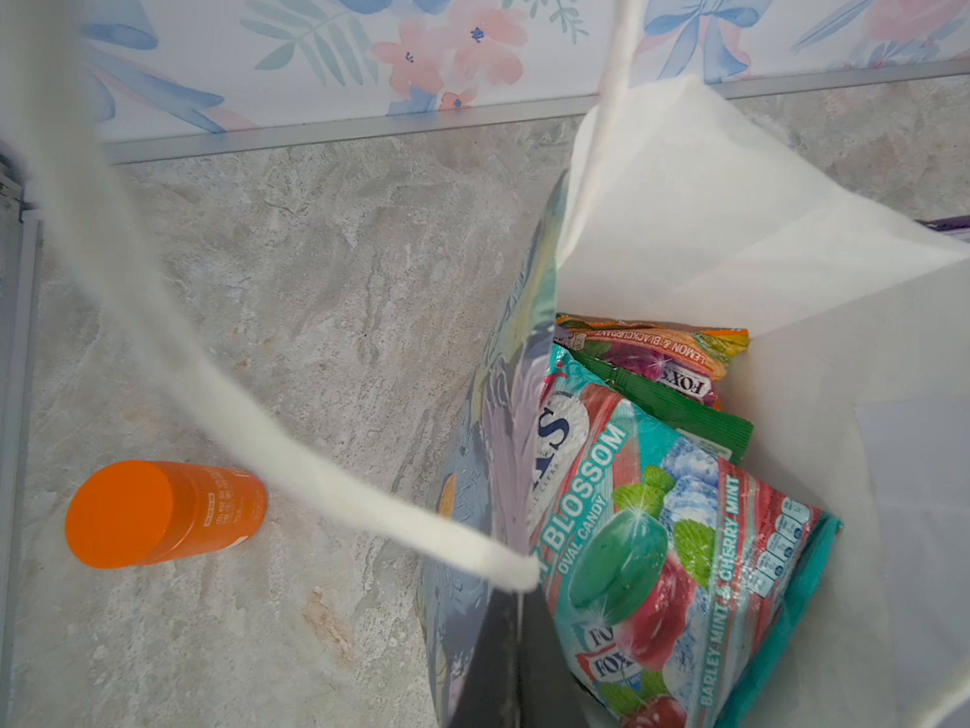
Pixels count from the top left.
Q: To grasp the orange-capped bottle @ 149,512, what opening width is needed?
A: 2.1 inches.
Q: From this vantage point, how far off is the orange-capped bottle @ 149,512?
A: 8.8 inches.
